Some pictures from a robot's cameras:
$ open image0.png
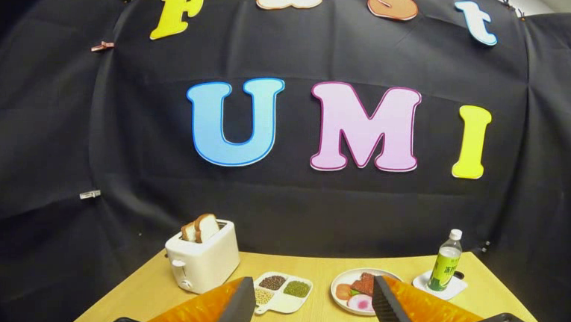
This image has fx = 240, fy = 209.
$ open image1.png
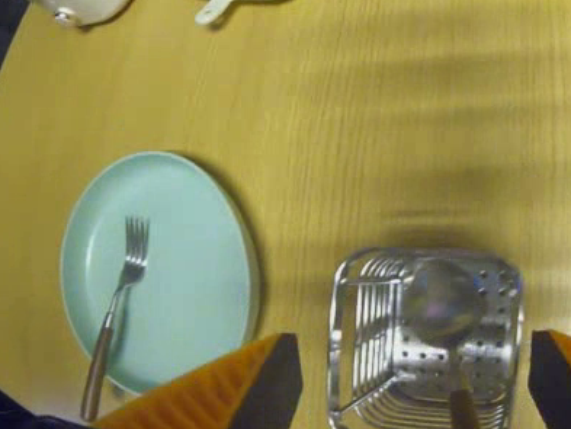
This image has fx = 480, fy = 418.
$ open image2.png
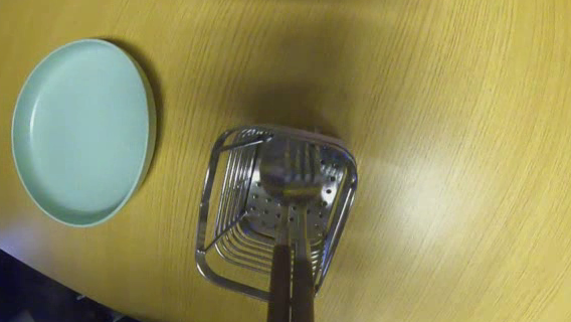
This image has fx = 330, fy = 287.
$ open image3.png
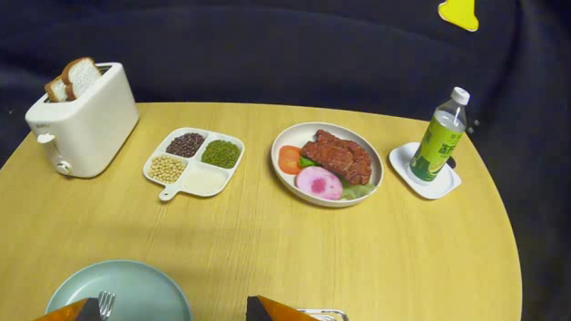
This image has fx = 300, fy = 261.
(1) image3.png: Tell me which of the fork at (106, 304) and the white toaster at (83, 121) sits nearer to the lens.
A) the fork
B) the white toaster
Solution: A) the fork
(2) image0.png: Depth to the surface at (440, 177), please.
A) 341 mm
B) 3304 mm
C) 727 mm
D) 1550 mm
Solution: C) 727 mm
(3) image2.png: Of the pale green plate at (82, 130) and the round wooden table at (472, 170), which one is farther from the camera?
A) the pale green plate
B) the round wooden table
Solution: A) the pale green plate
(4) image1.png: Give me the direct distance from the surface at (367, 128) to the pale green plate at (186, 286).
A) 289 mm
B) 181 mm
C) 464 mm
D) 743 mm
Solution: B) 181 mm
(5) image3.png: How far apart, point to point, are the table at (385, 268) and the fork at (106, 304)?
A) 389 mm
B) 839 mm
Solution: A) 389 mm
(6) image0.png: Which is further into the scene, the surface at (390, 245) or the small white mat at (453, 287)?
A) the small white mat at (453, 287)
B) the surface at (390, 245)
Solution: B) the surface at (390, 245)
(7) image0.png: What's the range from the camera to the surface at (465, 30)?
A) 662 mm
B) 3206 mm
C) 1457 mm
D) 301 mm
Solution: A) 662 mm
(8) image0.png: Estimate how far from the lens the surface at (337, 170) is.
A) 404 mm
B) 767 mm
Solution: B) 767 mm
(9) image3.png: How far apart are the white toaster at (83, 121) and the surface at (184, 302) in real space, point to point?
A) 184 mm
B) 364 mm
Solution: B) 364 mm
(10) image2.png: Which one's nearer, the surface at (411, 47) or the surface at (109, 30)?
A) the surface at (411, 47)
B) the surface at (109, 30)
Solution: A) the surface at (411, 47)
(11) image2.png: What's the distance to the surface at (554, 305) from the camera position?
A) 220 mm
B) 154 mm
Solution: A) 220 mm
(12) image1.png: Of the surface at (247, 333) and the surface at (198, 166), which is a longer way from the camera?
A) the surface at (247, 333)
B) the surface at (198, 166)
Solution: B) the surface at (198, 166)
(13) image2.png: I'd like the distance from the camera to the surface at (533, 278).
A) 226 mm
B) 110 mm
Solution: A) 226 mm
